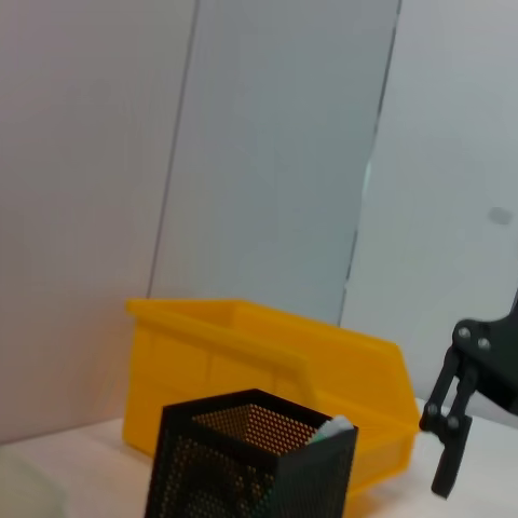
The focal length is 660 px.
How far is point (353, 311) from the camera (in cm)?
96.6
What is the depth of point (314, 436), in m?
0.325
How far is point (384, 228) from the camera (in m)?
0.949
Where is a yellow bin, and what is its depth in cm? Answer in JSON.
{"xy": [199, 350], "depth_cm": 49.8}
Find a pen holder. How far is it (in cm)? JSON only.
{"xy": [236, 458], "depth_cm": 29.5}
